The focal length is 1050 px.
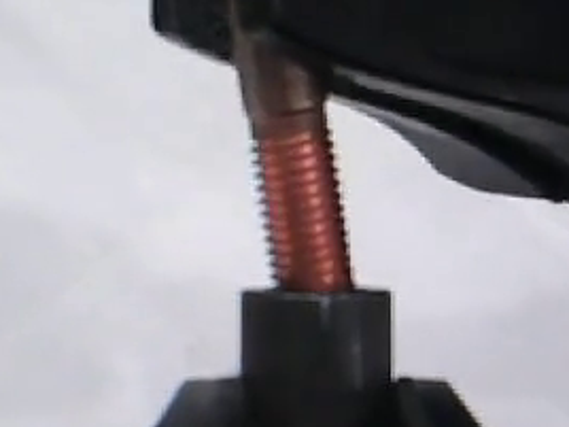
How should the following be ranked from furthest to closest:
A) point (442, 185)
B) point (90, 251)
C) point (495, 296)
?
point (442, 185) → point (495, 296) → point (90, 251)

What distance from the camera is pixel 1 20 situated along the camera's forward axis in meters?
0.668

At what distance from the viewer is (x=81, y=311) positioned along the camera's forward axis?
0.528 meters

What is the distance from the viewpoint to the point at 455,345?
65.4cm

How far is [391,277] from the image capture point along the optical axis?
0.672 m

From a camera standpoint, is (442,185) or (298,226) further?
(442,185)

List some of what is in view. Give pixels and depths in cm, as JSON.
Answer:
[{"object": "black sleeve", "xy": [315, 349], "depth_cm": 10.9}, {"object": "copper bolt", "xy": [300, 188], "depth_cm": 11.4}]

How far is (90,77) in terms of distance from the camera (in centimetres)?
67.0

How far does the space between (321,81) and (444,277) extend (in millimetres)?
599

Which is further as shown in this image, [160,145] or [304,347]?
[160,145]

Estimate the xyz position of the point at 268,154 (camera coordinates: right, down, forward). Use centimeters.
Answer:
(-0.2, -0.7, 11.5)

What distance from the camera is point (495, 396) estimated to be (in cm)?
63.7

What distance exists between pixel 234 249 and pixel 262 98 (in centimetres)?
50.6

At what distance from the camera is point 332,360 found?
0.109 meters

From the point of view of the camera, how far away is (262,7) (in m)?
0.106

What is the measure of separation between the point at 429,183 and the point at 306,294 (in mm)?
675

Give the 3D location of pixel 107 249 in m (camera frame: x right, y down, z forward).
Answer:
(-0.096, 0.019, 0.568)
